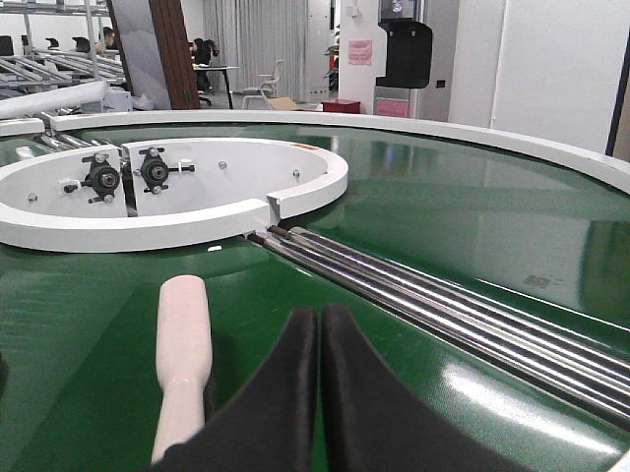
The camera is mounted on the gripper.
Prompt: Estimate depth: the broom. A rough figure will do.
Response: 353 mm

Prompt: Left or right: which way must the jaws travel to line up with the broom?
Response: left

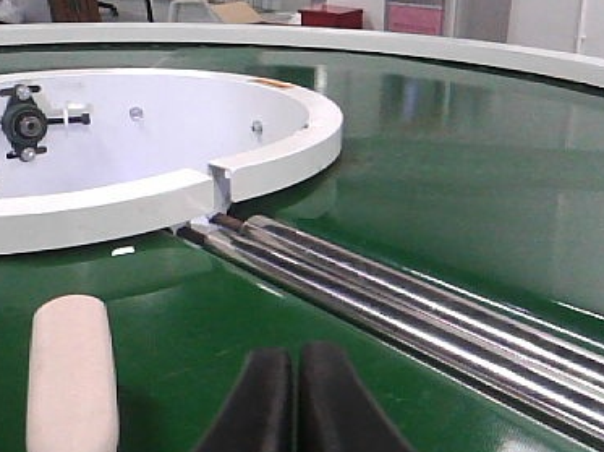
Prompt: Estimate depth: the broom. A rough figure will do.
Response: 338 mm

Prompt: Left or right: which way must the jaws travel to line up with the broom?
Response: left

